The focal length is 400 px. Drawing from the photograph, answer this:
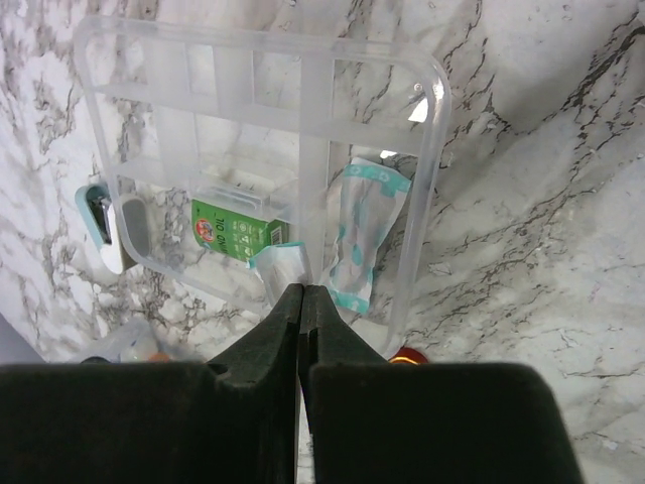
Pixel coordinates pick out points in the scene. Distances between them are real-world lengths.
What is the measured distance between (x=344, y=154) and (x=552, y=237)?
0.100 meters

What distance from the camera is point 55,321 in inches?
19.26

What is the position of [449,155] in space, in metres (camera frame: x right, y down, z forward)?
(0.054, -0.038, 0.171)

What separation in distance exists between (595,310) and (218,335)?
10.23 inches

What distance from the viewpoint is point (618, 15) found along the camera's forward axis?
0.126 metres

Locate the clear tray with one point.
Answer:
(435, 151)

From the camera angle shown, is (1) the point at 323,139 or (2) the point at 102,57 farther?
(2) the point at 102,57

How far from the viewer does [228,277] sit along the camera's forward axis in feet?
0.929

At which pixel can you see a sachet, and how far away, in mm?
(276, 264), 151 mm

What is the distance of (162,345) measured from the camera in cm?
38.0

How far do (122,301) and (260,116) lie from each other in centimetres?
26.4

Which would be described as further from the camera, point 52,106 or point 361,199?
point 52,106

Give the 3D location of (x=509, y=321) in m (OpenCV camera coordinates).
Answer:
(0.091, 0.038, 0.193)

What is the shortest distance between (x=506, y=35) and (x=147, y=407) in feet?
0.533

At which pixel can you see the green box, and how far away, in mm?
(238,234), 222 mm

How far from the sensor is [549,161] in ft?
0.504

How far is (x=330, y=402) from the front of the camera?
32mm

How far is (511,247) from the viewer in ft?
0.579

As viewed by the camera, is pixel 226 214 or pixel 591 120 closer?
pixel 591 120

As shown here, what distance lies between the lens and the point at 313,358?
0.081 m
